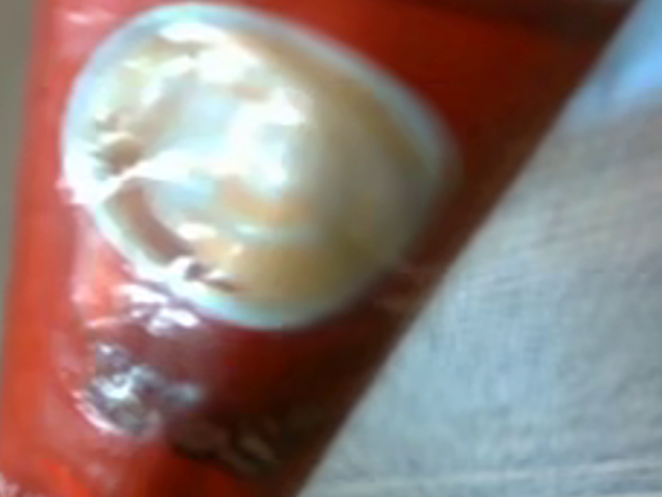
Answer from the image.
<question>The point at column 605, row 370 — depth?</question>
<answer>Estimated at 0.164m.</answer>
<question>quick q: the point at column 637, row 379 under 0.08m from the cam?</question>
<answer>No.</answer>
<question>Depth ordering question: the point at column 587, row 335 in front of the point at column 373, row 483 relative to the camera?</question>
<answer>Yes.</answer>
